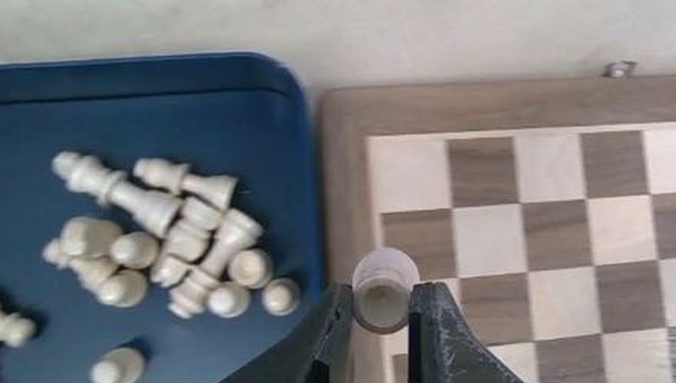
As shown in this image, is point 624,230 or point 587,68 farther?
point 587,68

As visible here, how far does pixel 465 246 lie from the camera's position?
0.920 ft

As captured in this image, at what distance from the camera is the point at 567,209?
0.283 meters

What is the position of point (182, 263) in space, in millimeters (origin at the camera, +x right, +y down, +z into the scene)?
(-63, 30, 287)

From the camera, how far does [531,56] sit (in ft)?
1.041

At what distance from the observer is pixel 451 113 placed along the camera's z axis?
0.943 ft

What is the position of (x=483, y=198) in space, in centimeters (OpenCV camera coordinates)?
(6.4, 0.3, 28.3)

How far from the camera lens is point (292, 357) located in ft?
0.327

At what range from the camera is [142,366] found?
0.966 feet

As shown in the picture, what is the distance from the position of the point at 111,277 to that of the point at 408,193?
0.412 feet

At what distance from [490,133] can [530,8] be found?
0.259 ft

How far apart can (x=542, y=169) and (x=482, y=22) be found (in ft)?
0.272

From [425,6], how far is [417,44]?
1.9 centimetres

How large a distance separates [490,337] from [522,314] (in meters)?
0.017

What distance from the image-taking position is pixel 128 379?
0.288m

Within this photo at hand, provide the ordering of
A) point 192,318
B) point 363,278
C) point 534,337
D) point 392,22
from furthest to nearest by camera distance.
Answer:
point 392,22
point 192,318
point 534,337
point 363,278

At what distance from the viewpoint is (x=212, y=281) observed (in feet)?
0.928

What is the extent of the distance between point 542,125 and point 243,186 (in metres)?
0.136

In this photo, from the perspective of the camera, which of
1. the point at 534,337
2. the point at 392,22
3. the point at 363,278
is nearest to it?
the point at 363,278

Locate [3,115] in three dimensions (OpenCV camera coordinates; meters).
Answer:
(-0.143, -0.033, 0.307)

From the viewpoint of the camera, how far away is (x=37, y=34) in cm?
31.5

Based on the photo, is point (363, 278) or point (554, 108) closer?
point (363, 278)

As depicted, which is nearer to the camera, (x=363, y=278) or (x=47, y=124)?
(x=363, y=278)
